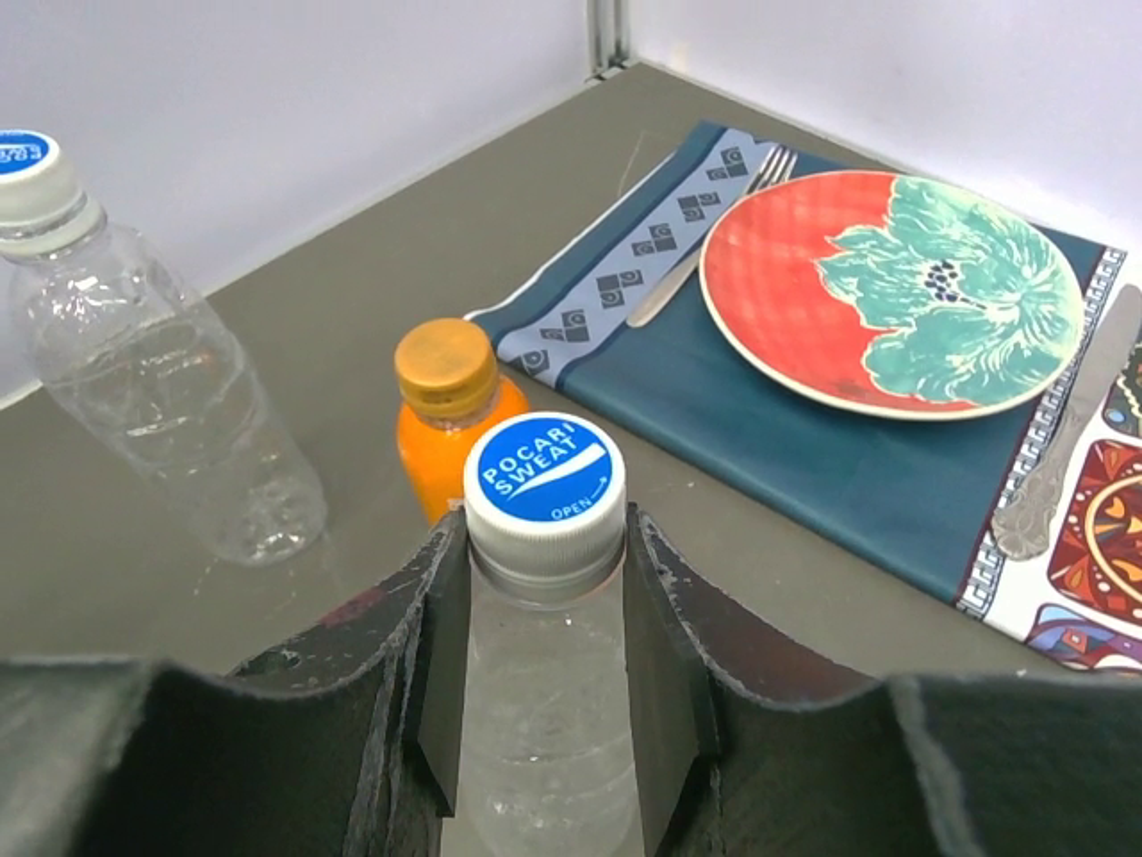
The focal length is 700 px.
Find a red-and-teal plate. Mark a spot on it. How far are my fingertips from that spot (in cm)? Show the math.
Where the fingertips would meet: pixel (553, 529), depth ≈ 14.9 cm
Red-and-teal plate: pixel (882, 293), depth ≈ 43.2 cm
Ahead = object depth - fingertip depth = 43.2 - 14.9 = 28.3 cm
Right of the fingertips ≈ 19.7 cm
Down from the fingertips ≈ -10.7 cm
Straight-line distance = sqrt(ahead^2 + right^2 + down^2) = sqrt(28.3^2 + 19.7^2 + (-10.7)^2) = 36.1 cm
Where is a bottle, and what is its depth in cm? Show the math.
Position in the image: (125, 347)
Opposite edges: (72, 415), (199, 295)
Apparent size = sqrt((199 - 72)^2 + (415 - 295)^2) = 175 px
Physical size ≈ 6.3 cm
Depth = focal length * physical size / apparent size = 700 * 6.3 / 175 = 25.2 cm
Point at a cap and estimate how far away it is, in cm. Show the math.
Position in the image: (545, 474)
Opposite edges: (545, 413), (545, 602)
Apparent size = 602 - 413 = 189 px
Physical size ≈ 3.5 cm
Depth = focal length * physical size / apparent size = 700 * 3.5 / 189 = 13.0 cm
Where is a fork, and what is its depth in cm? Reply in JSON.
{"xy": [775, 170], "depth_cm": 52.9}
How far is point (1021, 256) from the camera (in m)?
0.427
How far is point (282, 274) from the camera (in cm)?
50.4
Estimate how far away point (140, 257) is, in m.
0.242
